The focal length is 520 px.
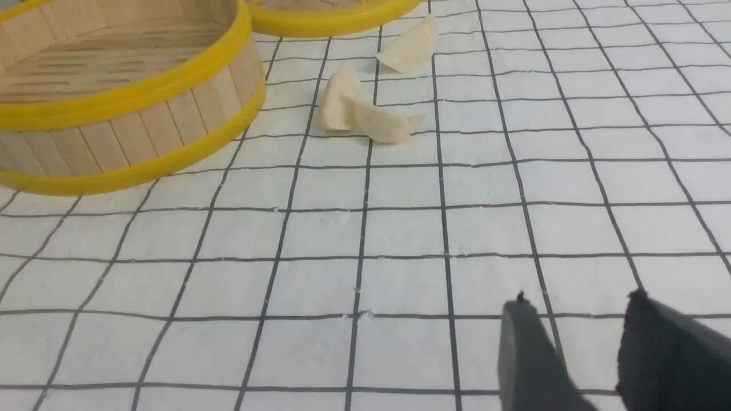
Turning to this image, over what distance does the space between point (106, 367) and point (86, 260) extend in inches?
3.19

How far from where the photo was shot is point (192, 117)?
1.151 feet

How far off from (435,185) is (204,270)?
14.8cm

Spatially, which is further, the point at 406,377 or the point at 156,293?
the point at 156,293

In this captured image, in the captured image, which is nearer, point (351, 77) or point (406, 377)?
point (406, 377)

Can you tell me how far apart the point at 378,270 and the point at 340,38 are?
292 millimetres

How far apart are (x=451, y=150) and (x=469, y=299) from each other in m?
0.126

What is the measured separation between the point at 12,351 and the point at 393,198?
21.9 centimetres

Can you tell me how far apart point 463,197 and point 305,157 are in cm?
11.4

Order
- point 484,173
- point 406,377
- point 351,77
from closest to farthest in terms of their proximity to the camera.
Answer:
point 406,377 < point 484,173 < point 351,77

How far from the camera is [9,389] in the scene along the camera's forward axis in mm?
245

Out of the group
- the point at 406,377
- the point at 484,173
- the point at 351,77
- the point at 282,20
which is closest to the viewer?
the point at 406,377

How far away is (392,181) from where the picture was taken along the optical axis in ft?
1.103

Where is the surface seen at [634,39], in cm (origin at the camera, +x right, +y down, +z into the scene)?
(22.3, -15.2, 45.1)

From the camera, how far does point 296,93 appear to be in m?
0.426

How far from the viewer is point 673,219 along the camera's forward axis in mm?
294

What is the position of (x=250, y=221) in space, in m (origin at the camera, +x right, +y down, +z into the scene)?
(-0.077, 0.004, 0.318)

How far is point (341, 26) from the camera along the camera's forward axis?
49.4 cm

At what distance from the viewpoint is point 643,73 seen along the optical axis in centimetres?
40.9

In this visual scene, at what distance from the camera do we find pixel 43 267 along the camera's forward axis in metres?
0.301

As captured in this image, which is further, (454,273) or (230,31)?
(230,31)

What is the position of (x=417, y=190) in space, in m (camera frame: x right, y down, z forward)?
(0.026, -0.016, 0.328)

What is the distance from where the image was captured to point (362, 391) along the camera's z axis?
232 millimetres
